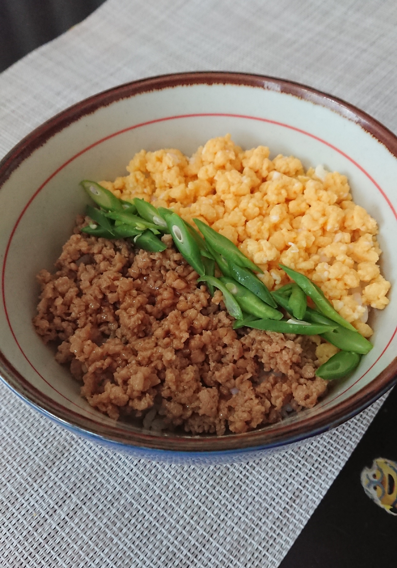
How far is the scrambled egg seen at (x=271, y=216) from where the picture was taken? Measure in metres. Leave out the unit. 0.257
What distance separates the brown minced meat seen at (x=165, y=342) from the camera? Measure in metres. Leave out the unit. 0.235
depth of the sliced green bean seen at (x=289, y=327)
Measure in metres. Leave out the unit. 0.238
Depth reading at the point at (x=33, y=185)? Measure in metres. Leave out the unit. 0.257
